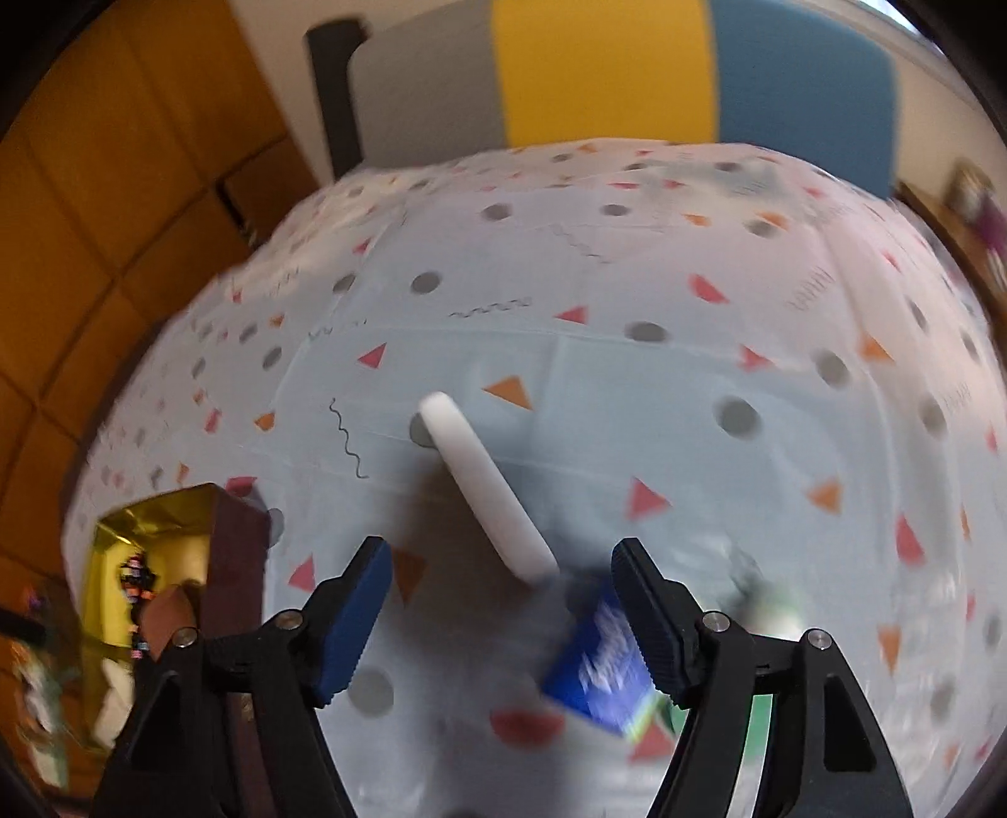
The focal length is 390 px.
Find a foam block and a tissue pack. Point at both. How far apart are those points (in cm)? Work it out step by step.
Foam block: at (485, 491), depth ≈ 16.5 cm
Tissue pack: at (598, 680), depth ≈ 14.4 cm
Gap in the image plane ≈ 9.8 cm
Depth gap = 16.5 - 14.4 = 2.1 cm
Distance = sqrt(gap in the image plane^2 + depth gap^2) = sqrt(9.8^2 + 2.1^2) = 10.0 cm
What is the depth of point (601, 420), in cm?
23.7
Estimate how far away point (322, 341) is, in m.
0.336
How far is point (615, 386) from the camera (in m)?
0.248
